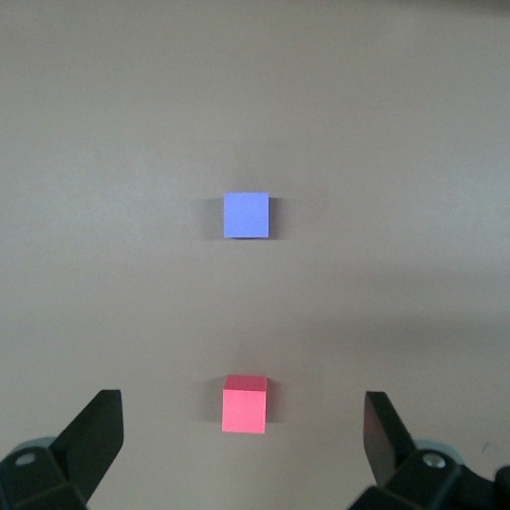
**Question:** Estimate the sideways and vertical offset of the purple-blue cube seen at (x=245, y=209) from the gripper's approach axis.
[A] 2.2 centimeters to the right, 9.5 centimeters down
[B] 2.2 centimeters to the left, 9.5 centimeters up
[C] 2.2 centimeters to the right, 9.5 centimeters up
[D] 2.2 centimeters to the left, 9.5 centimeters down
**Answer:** [B] 2.2 centimeters to the left, 9.5 centimeters up

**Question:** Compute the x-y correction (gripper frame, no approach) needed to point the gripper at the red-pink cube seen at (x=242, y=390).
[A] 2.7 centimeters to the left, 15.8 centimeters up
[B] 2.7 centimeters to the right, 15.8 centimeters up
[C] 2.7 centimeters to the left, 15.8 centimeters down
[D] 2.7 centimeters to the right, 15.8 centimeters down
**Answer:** [C] 2.7 centimeters to the left, 15.8 centimeters down

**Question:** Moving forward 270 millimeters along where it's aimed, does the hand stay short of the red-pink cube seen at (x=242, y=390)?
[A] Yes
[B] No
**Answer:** [A] Yes

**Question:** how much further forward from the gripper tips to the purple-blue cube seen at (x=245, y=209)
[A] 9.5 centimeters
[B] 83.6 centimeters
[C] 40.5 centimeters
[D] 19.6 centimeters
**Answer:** [C] 40.5 centimeters

